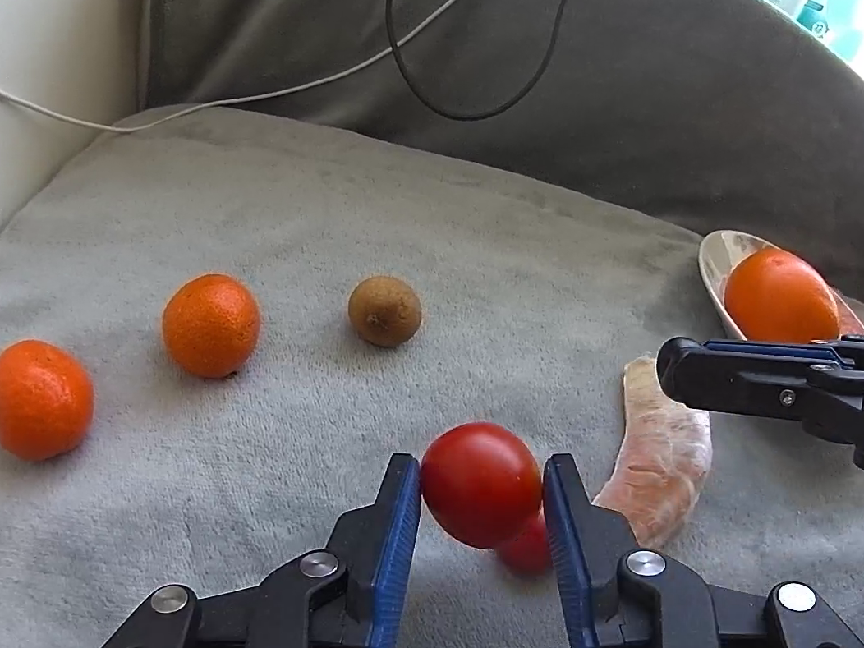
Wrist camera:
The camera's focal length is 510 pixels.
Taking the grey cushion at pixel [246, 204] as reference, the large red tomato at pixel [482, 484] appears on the right side in the photo.
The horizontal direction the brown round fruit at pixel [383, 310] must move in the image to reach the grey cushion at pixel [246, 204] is left.
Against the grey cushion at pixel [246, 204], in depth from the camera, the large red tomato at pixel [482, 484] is closer.
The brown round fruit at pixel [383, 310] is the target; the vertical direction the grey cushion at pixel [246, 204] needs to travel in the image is down.
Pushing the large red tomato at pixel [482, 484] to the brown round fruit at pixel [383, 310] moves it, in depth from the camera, farther
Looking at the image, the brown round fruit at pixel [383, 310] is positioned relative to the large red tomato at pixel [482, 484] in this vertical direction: up.
